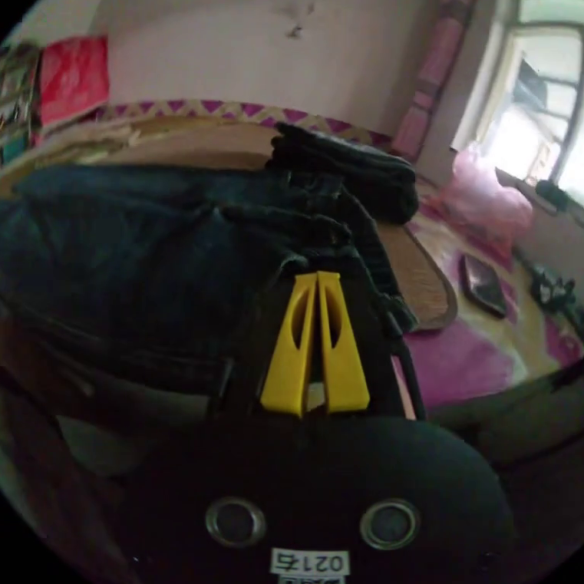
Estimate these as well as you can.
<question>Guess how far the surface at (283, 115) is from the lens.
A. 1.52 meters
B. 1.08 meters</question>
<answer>A</answer>
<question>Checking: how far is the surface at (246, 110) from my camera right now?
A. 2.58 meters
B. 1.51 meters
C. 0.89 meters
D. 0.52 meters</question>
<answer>B</answer>
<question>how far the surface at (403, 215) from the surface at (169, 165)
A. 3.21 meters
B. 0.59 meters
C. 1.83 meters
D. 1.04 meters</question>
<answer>B</answer>
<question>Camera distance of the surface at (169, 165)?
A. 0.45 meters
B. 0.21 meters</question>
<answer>A</answer>
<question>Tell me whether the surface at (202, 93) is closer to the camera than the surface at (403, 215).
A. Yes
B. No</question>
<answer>B</answer>
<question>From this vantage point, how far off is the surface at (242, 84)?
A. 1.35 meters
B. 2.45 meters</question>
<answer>A</answer>
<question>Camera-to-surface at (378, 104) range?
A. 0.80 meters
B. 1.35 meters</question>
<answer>B</answer>
